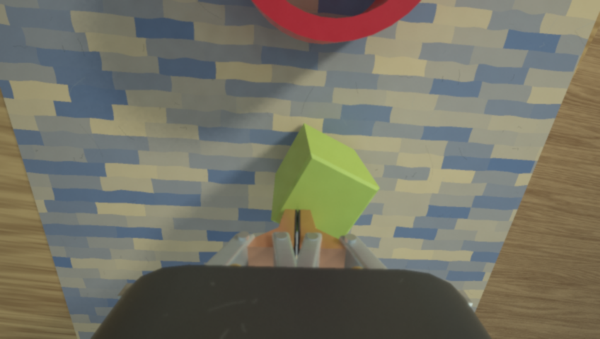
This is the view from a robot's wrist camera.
Q: At what distance from the camera does the block near (322, 182) appear? Round it.
A: About 14 cm from the camera.
Q: What's the distance from my viewpoint to the surface at (533, 185)? Round it.
A: Its depth is about 115 cm.
Q: What's the distance from my viewpoint to the surface at (492, 39)? Round it.
A: It's 17 cm away.
